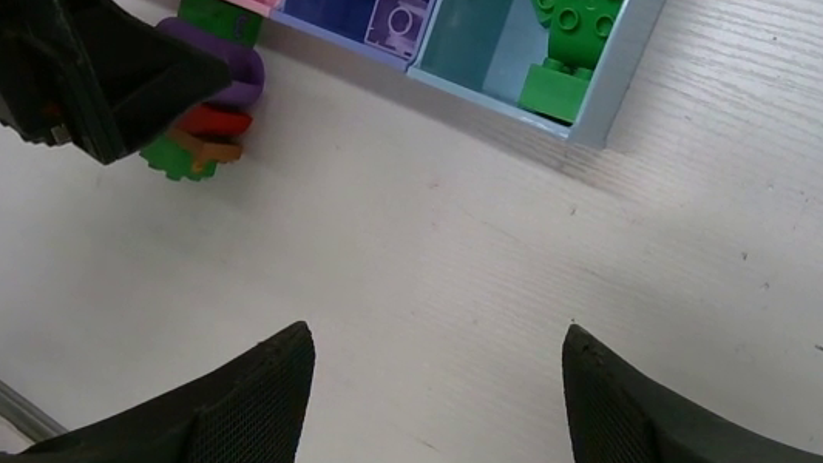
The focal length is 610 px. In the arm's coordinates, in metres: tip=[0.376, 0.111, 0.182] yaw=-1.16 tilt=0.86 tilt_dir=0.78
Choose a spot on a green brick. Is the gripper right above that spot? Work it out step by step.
Green brick: at (212, 14)
Where the gripper would land: (581, 272)
Gap right in the picture ≈ -0.205 m
Gap up in the picture ≈ 0.140 m
Picture right, in the arm's axes = (cos(yaw), sin(yaw)) = (cos(-1.16), sin(-1.16)) = (0.399, -0.917)
Picture up, in the arm's axes = (-sin(yaw), cos(yaw)) = (0.917, 0.399)
Move = gap right × picture right + gap up × picture up = -0.205 × (0.399, -0.917) + 0.140 × (0.917, 0.399) = (0.047, 0.244) m
Target = tip + move = (0.376, 0.111) + (0.047, 0.244) = (0.423, 0.355) m
Distance to move = √(0.047² + 0.244²) = 0.248 m
Lined up (within 0.02 m)? 0.248 ≥ 0.02, so no
